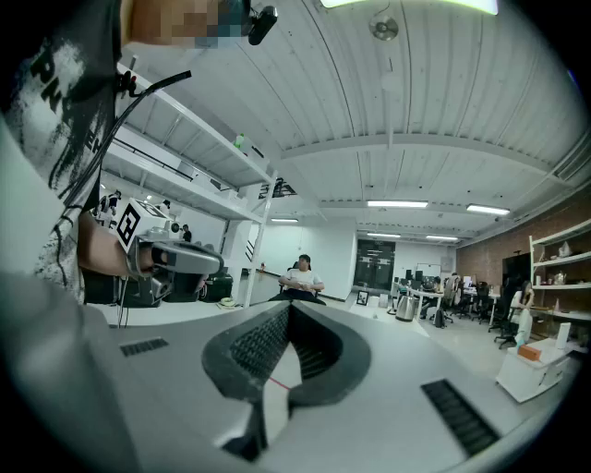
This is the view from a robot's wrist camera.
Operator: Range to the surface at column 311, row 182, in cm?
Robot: Roughly 315 centimeters from the viewpoint.
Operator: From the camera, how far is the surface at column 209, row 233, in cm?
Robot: About 370 centimeters from the camera.
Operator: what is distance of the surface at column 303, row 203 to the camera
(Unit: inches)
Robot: 170 inches.
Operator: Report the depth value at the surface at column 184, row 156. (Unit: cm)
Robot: Roughly 105 centimeters.
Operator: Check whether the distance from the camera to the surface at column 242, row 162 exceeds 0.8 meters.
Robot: yes
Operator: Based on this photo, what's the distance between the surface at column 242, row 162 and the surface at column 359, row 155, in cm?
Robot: roughly 190 centimeters
